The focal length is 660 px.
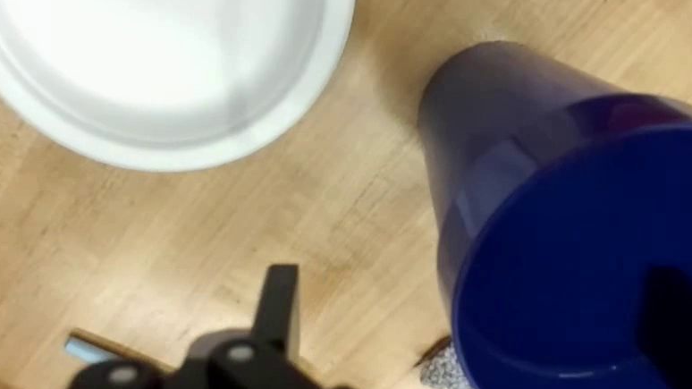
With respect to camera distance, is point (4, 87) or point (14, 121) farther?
point (14, 121)

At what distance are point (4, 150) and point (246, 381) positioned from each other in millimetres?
234

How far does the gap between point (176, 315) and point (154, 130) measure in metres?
0.104

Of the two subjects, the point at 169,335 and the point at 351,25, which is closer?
the point at 351,25

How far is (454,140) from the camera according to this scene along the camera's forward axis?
0.654ft

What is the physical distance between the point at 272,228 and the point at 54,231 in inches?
3.98

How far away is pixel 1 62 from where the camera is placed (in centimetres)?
25.6

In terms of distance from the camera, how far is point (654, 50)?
0.279 meters

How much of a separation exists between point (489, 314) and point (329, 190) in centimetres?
12.2

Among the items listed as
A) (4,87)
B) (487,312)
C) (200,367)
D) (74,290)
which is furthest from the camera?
(74,290)

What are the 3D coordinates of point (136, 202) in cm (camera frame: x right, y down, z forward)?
(-9.6, 0.4, 30.3)

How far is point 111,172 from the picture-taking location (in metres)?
0.296

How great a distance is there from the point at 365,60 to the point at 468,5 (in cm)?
4.7

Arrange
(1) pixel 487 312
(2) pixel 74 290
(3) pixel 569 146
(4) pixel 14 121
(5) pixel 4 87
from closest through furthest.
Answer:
(3) pixel 569 146
(1) pixel 487 312
(5) pixel 4 87
(4) pixel 14 121
(2) pixel 74 290

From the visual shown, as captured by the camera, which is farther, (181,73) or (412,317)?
(412,317)

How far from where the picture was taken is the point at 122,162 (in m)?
0.271

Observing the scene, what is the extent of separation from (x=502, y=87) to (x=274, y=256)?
0.496ft

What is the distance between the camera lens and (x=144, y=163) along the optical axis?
0.272 meters

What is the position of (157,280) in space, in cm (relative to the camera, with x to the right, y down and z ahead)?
(-9.2, 4.2, 32.0)

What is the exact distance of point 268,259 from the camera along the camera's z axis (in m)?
0.317

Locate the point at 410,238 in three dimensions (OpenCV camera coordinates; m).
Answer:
(0.031, 0.021, 0.313)

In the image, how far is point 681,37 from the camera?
27.7 centimetres

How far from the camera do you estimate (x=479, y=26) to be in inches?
10.76
